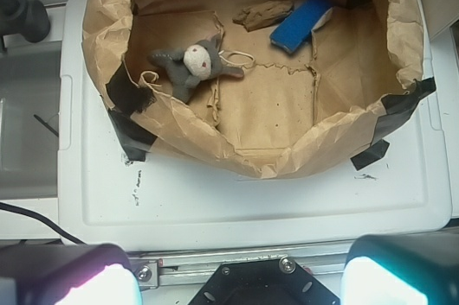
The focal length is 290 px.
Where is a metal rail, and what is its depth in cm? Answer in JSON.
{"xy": [216, 261], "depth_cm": 28.0}
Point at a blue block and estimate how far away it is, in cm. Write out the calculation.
Location: (301, 22)
Edges: (291, 12), (310, 31)
Size in the image = sqrt((310 - 291)**2 + (31 - 12)**2) = 27 px
Actual size ~ 2.8 cm
Depth = focal length * actual size / size in the image = 290 * 2.8 / 27 = 30.1 cm
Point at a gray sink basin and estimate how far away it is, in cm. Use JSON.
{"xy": [9, 123], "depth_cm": 32.2}
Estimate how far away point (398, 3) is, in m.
0.19
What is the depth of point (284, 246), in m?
0.28
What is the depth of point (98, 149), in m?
0.29
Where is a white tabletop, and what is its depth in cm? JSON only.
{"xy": [251, 202], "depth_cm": 28.8}
